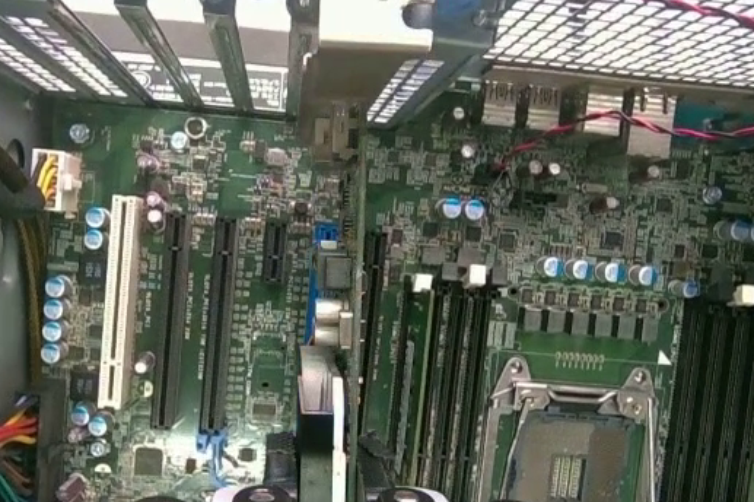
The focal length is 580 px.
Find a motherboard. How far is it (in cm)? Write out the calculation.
Pixel: (499, 295)
Opposite edges: (45, 292), (682, 326)
Span in pixels = sqrt((682 - 45)**2 + (326 - 292)**2) = 638 px
Physical span ~ 27.2 cm
Depth = focal length * physical span / span in pixels = 580 * 27.2 / 638 = 24.7 cm
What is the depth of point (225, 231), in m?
0.232
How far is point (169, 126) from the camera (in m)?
0.239
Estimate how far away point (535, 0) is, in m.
0.151
